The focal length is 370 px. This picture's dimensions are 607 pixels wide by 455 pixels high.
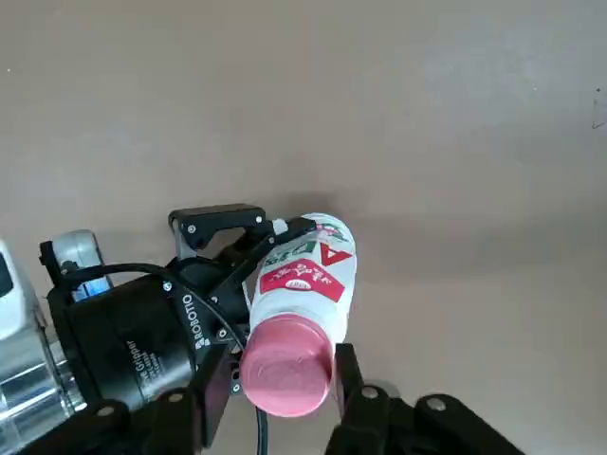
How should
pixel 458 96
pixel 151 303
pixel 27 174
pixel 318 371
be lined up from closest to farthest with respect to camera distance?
pixel 318 371
pixel 151 303
pixel 458 96
pixel 27 174

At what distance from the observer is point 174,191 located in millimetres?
347

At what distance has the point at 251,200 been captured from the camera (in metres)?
0.34

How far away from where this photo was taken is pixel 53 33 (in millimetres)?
330

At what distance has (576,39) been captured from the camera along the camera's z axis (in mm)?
285

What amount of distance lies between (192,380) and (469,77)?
11.96 inches

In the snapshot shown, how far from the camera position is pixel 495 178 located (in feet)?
1.03

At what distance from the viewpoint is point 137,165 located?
0.35 meters

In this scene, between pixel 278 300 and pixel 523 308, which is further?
pixel 523 308

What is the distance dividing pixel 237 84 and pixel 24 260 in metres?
0.29

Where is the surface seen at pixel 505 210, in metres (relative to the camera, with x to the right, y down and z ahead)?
(0.174, -0.016, 0.318)

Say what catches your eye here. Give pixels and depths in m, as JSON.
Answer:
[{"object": "red-and-pink label", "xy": [309, 268], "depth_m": 0.203}, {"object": "pink cap", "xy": [284, 366], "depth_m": 0.148}]

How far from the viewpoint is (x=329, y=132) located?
1.049 feet

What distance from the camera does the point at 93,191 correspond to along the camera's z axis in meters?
0.36

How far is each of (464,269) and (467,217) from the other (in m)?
0.05

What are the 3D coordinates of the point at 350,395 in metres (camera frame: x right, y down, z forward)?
(0.013, 0.049, 0.108)

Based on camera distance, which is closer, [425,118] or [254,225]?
[254,225]

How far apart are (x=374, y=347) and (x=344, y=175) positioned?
0.17 m
